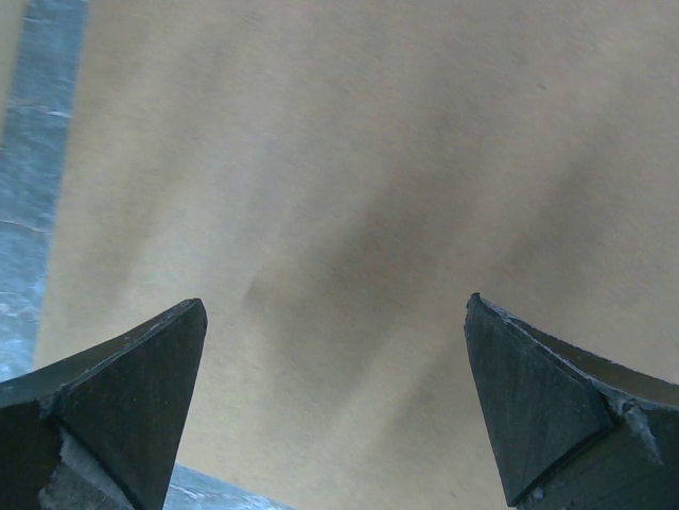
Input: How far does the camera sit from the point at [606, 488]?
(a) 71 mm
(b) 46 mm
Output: (a)
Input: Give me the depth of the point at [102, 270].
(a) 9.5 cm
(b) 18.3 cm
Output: (b)
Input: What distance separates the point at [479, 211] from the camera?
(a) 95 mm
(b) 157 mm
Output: (b)
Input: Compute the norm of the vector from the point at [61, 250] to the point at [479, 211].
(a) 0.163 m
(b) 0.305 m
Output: (a)
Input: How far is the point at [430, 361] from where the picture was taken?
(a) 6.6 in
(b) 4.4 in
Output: (a)
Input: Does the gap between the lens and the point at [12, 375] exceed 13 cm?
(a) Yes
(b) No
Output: (a)
